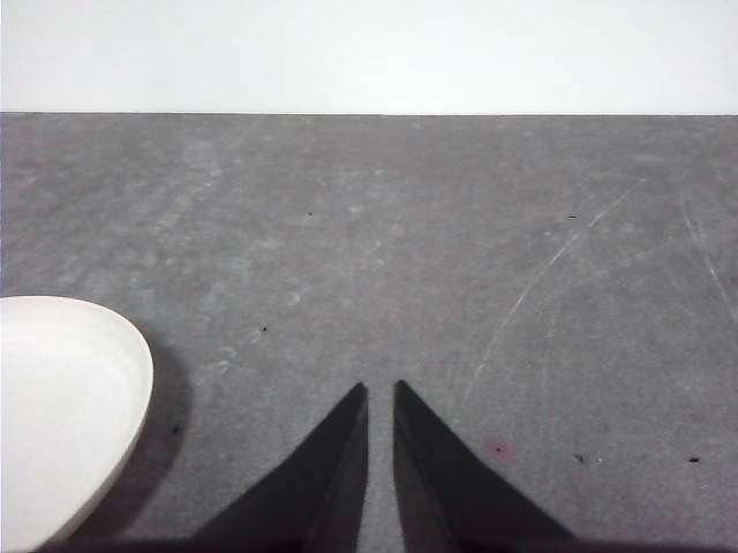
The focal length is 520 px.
Before grasping the white plate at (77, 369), does the gripper need to go left? Answer: Yep
how far in front of the tool tip is the white plate, along the approach Answer: 5.9 inches
